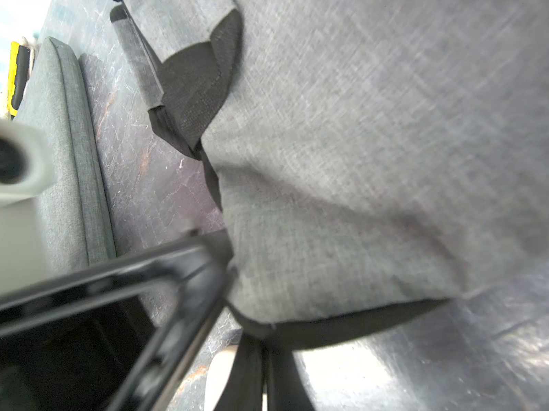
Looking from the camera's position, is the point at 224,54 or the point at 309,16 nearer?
the point at 309,16

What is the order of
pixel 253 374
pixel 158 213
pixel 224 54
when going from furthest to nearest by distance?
1. pixel 158 213
2. pixel 224 54
3. pixel 253 374

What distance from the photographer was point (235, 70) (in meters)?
0.113

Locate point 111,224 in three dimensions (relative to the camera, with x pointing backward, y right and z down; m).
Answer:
(-0.250, -0.182, 0.020)

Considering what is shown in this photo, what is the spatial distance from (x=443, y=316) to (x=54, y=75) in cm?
42.8

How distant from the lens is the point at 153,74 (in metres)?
0.154

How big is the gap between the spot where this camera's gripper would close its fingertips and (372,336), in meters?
0.049

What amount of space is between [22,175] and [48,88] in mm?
259

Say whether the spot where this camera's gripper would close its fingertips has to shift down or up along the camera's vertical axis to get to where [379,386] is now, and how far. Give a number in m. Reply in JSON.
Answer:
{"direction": "down", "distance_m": 0.026}

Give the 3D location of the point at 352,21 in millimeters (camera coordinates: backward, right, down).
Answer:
(-79, 27, -59)

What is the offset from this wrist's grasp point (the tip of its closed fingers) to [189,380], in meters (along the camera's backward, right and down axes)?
(-0.080, -0.062, 0.076)

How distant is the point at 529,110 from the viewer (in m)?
0.068

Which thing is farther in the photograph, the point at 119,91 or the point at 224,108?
the point at 119,91

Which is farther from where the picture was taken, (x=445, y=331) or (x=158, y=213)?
(x=158, y=213)

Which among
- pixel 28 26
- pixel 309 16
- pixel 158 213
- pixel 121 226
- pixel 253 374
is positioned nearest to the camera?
pixel 253 374

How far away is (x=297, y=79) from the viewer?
0.091 meters

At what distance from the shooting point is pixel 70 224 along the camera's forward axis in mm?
226

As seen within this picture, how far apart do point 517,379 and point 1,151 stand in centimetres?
22.6

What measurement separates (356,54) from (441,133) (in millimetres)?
37

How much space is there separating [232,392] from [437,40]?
112mm

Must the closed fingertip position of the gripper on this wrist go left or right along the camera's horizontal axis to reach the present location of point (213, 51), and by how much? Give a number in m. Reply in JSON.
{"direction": "left", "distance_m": 0.028}

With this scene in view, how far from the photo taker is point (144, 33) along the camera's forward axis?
14.6 cm

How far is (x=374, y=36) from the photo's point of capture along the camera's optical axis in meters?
0.077

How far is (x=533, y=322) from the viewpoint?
0.081m

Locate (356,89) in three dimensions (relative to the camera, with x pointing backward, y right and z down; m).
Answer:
(-0.079, 0.028, -0.037)

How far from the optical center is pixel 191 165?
0.579ft

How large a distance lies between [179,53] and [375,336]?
0.165 m
